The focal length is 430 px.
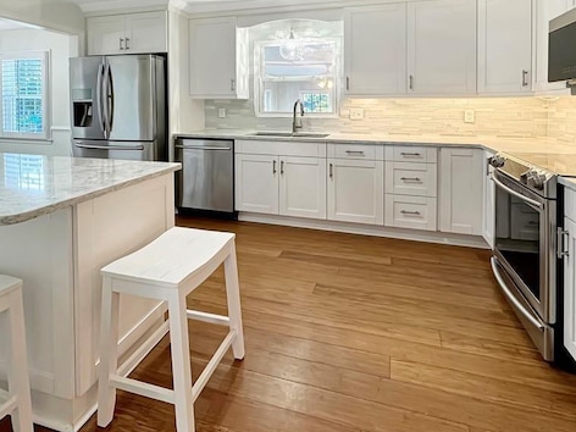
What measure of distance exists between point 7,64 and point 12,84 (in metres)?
0.31

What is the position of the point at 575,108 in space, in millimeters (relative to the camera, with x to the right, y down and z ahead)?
(2171, -824, 3350)

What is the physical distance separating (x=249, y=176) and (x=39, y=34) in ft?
12.5

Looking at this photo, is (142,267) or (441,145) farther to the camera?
(441,145)

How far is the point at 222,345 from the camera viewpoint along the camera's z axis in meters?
1.85

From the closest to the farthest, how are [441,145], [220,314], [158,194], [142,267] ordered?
[142,267] < [158,194] < [220,314] < [441,145]

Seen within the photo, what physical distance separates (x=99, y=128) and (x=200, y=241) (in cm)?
322

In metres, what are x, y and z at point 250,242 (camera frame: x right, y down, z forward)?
(-0.33, 0.23, 3.85)

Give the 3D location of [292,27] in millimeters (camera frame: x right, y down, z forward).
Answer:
(44, -2052, 4600)

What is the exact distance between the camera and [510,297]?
2.50 m

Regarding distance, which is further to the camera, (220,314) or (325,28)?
(325,28)

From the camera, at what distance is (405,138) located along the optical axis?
404 cm

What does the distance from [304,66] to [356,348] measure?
3.33 meters

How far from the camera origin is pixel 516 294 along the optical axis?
2417mm

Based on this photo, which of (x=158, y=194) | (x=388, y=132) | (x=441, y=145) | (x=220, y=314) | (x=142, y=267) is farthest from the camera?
(x=388, y=132)

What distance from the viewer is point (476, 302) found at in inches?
107

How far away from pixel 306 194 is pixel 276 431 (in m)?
2.77

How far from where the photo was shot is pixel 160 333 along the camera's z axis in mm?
2106

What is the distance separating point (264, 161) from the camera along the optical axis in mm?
4275

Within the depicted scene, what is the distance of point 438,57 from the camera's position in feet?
12.7

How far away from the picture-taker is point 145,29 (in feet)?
14.2

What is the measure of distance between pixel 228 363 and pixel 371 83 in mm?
3012

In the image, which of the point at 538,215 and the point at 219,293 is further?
the point at 219,293
